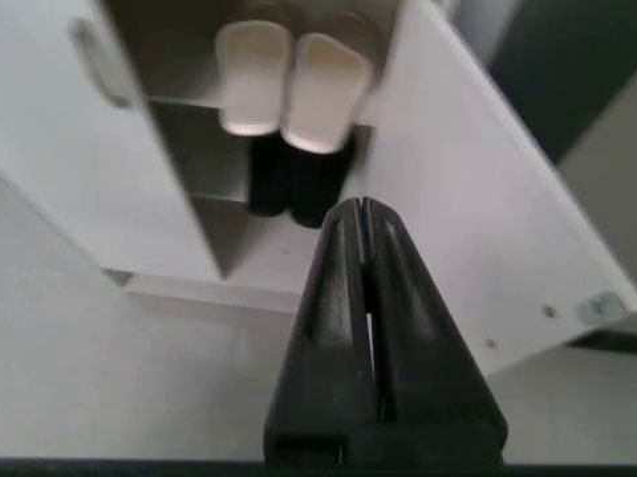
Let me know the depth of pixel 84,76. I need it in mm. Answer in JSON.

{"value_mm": 461}

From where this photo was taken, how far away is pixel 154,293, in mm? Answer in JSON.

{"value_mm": 1148}

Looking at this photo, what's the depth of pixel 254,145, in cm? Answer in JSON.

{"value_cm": 80.0}

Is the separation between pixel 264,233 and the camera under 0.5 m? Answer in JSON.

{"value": false}

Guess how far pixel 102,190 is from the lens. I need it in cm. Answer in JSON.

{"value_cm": 66.0}

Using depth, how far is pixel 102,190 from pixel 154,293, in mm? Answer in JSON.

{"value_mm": 545}

